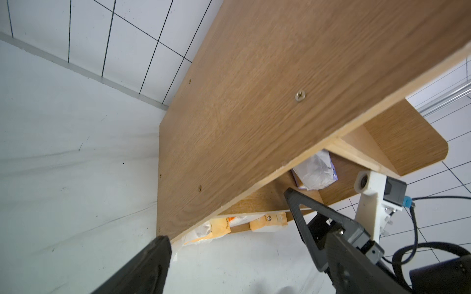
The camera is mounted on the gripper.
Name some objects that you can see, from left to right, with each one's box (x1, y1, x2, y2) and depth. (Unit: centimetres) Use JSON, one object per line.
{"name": "wooden shelf", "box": [157, 0, 471, 241], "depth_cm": 14.5}
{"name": "white plastic bag", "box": [182, 221, 212, 246], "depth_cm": 27.1}
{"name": "white plastic bag", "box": [293, 150, 338, 190], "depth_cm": 30.5}

